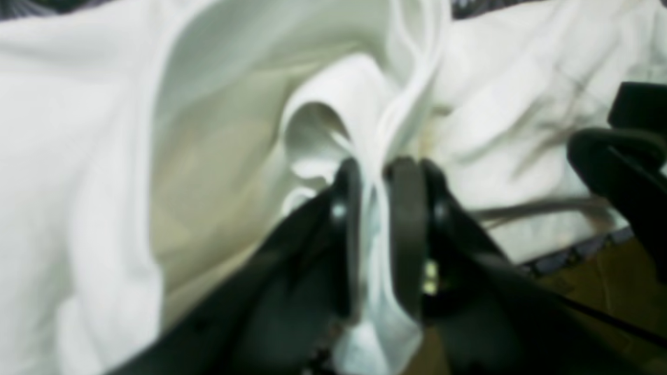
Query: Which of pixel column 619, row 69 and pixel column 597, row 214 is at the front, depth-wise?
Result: pixel column 619, row 69
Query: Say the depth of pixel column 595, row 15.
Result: 19.7 centimeters
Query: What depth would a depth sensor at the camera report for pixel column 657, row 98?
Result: 18.5 centimeters
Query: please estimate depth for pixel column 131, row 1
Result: 15.0 centimeters
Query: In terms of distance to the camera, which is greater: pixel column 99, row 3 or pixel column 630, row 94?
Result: pixel column 630, row 94
